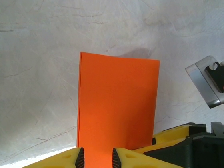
how far left or right do the fingers have to go to be in line with the orange sheet near (117, 103)
Give it in m. No need to be exact.
Answer: right by 0.02 m
Ignoring left-right and up-down, how far ahead of the fingers along the approach axis is the orange sheet near (117, 103)? Give it in m. No need to be exact.
Answer: around 0.07 m
